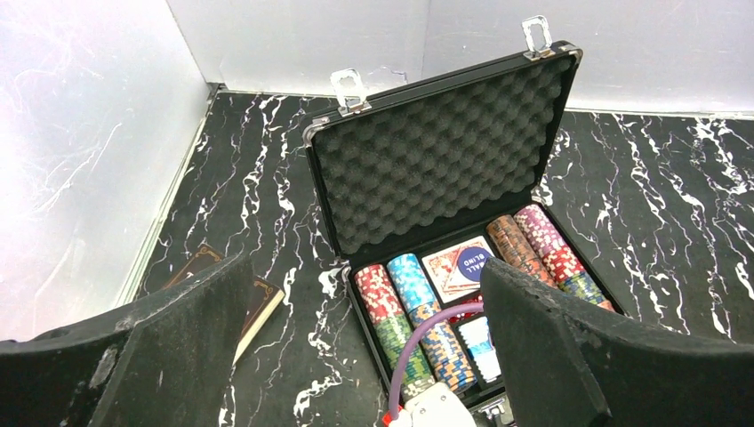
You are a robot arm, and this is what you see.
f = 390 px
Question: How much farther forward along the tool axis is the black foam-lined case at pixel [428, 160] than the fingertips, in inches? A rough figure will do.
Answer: 9 inches

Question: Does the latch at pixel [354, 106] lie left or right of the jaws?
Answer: left

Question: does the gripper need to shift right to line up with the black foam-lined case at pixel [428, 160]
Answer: yes

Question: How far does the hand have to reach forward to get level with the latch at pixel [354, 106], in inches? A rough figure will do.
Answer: 8 inches

